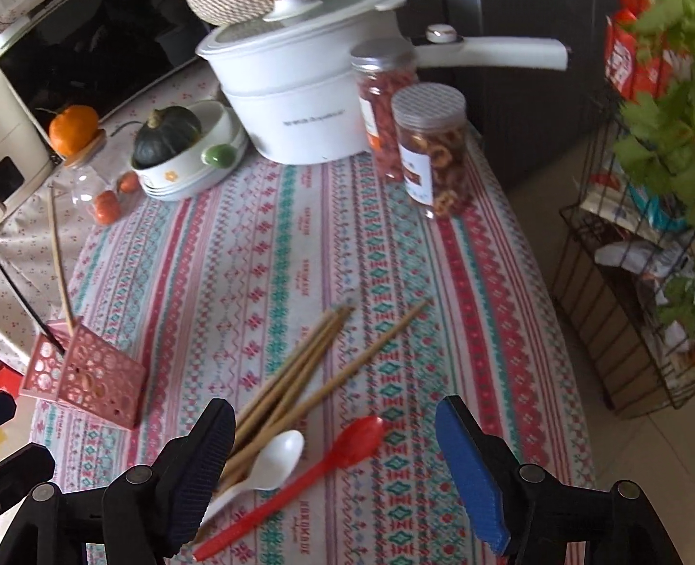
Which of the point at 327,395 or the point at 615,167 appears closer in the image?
the point at 327,395

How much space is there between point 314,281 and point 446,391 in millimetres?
153

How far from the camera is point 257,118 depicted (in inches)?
14.20

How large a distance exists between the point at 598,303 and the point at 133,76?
0.812 m

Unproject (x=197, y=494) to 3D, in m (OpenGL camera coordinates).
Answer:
(-0.040, -0.056, -0.074)

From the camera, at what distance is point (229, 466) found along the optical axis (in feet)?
0.750

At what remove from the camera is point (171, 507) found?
0.060 m

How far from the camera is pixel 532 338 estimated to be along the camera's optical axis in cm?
24.1

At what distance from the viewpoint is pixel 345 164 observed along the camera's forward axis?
16.01 inches

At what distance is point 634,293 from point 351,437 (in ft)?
1.271

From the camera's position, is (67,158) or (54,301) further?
(54,301)

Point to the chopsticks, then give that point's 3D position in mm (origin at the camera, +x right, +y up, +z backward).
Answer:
[297,380], at (-39, -77, -266)

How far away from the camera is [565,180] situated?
2.301 feet

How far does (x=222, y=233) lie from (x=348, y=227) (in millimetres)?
150

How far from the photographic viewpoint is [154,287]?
36.6 centimetres

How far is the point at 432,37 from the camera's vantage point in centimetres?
33.2

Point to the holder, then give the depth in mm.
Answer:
[94, 385], 236 mm

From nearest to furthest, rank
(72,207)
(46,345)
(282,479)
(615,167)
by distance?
1. (282,479)
2. (46,345)
3. (615,167)
4. (72,207)

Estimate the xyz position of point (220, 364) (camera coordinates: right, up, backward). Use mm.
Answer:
(-113, -73, -294)
